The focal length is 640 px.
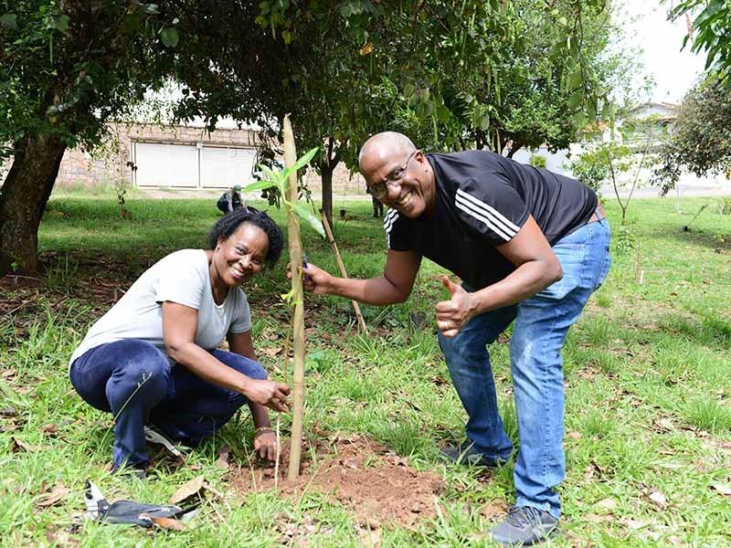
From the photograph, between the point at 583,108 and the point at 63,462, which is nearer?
the point at 63,462

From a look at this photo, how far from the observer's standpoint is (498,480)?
277 cm

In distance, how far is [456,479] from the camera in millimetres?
2758

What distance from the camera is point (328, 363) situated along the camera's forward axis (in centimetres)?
411

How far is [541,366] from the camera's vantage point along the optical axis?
92.4 inches

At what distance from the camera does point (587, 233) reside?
2.46 meters

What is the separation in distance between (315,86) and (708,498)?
3.85 metres

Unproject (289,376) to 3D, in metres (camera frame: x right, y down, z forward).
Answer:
(-0.47, 0.64, 3.96)

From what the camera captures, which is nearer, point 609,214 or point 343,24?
point 343,24

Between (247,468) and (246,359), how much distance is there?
476 mm

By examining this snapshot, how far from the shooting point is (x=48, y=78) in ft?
15.3

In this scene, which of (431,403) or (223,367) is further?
(431,403)

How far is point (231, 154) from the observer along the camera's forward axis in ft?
82.9

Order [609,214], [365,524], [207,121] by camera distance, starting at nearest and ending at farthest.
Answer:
1. [365,524]
2. [207,121]
3. [609,214]

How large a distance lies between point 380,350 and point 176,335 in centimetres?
216

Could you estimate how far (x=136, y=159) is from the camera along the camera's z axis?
921 inches

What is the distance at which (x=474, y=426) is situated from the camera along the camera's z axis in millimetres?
2900

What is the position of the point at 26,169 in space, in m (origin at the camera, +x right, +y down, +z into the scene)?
(-2.75, -0.85, 5.18)

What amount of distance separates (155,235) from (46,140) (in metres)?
4.55

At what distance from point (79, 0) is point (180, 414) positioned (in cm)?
333

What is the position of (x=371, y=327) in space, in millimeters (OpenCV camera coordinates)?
(45, 409, 4895)

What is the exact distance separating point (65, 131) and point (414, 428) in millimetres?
3113

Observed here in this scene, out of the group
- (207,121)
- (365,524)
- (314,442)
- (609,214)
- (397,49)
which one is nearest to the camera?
(365,524)
